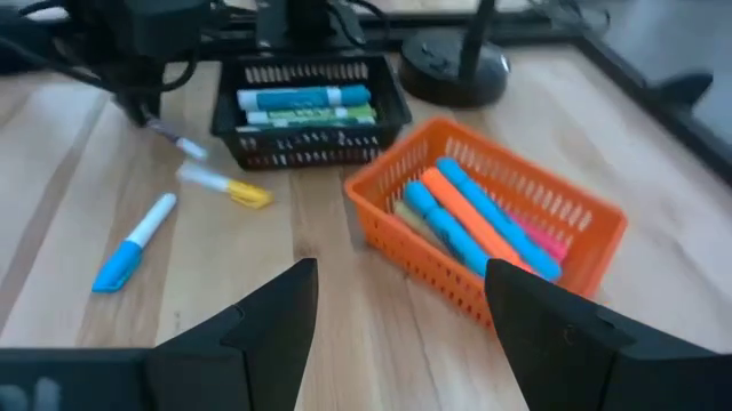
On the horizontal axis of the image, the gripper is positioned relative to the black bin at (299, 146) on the right.
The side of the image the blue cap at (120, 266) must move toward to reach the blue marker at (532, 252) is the right.
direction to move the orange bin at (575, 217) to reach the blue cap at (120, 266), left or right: left
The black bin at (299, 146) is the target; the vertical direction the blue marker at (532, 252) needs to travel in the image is up.
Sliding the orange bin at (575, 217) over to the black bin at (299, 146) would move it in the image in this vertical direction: up.
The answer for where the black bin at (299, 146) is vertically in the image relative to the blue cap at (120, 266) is up.
